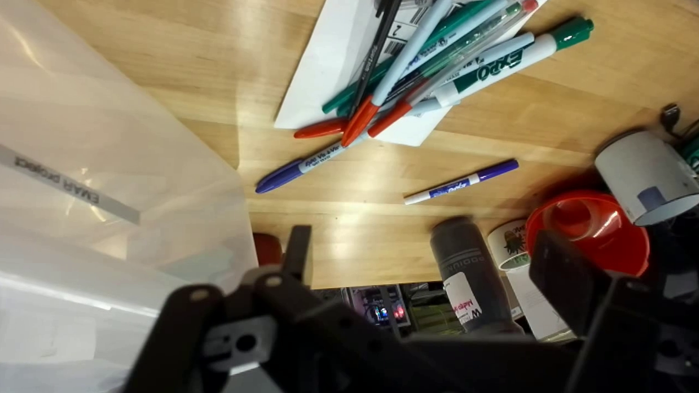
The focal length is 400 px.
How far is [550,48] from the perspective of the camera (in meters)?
0.306

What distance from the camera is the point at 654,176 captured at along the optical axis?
44.9 cm

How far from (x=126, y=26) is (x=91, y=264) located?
139 mm

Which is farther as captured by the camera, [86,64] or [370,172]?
[370,172]

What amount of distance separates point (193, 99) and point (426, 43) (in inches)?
6.66

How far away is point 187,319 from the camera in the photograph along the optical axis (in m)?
0.094

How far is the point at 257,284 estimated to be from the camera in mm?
111

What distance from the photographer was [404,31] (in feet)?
0.896

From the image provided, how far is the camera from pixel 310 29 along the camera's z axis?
262 mm

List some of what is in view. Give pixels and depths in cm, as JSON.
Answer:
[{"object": "red bowl", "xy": [624, 241], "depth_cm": 55.3}, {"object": "dark bottle", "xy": [465, 269], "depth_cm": 54.8}, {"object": "purple-and-white marker", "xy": [462, 182], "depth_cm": 48.3}]

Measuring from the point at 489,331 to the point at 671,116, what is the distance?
33.0cm

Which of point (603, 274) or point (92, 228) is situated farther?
point (92, 228)

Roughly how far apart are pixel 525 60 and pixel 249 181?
0.262 meters

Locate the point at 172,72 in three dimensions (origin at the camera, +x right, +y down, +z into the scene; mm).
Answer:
(-116, -82, 265)

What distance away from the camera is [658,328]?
91 mm

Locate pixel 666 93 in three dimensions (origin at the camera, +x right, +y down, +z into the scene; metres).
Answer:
(0.338, -0.110, 0.431)

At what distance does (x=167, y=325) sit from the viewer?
93mm

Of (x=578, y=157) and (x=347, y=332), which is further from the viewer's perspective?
(x=578, y=157)
